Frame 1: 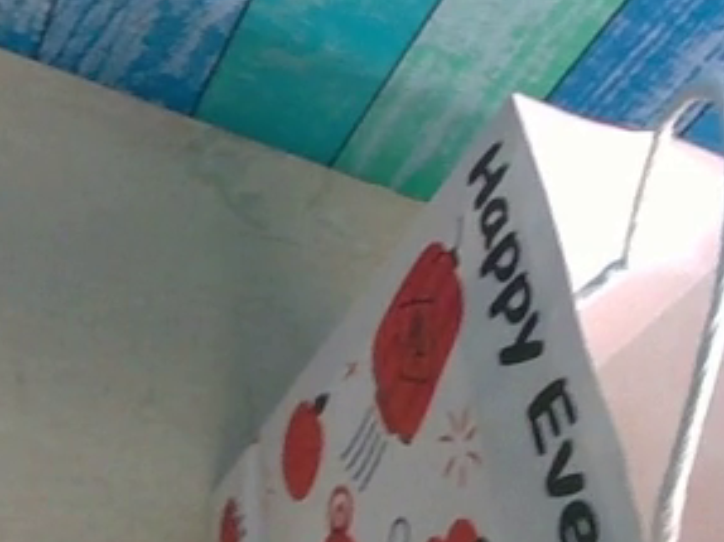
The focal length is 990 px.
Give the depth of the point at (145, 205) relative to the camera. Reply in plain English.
20.9 in or so.
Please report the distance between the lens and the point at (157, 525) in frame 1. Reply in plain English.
Estimated at 17.1 in.
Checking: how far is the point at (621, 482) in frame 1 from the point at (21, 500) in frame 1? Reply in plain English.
About 11.4 in, straight-line.
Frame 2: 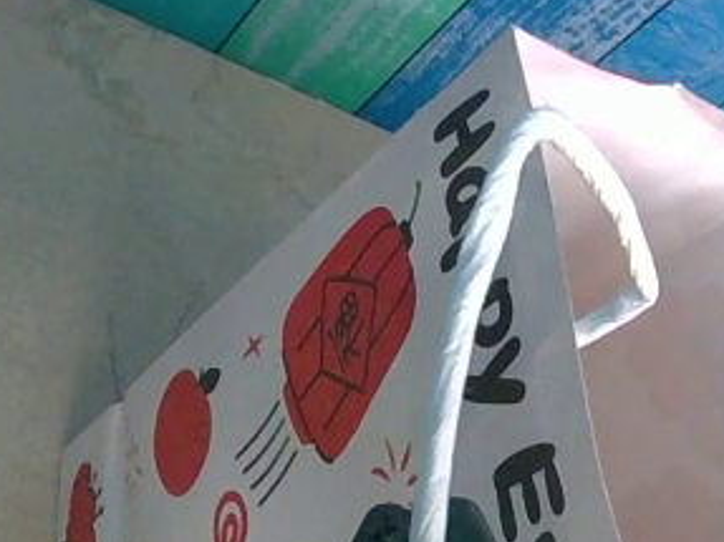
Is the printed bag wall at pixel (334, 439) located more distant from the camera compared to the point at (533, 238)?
Yep
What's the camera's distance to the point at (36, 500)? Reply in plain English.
Roughly 14.5 in from the viewpoint.
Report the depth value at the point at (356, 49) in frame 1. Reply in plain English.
I'd estimate 22.6 in.
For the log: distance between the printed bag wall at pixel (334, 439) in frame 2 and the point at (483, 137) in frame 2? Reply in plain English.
Looks like 3.0 in.
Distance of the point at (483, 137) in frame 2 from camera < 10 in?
Yep
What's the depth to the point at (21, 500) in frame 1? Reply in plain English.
Roughly 16.3 in from the viewpoint.
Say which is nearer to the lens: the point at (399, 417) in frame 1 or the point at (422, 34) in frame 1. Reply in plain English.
The closer one is the point at (399, 417) in frame 1.
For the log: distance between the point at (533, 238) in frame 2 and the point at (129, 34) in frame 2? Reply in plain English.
About 14.7 in.
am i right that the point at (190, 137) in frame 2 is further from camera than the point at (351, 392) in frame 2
Yep
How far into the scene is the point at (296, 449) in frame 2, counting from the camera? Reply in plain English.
I'd say 9.2 in.
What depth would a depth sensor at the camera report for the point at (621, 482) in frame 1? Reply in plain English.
I'd estimate 7.9 in.
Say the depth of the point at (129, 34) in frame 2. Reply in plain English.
Estimated at 19.6 in.
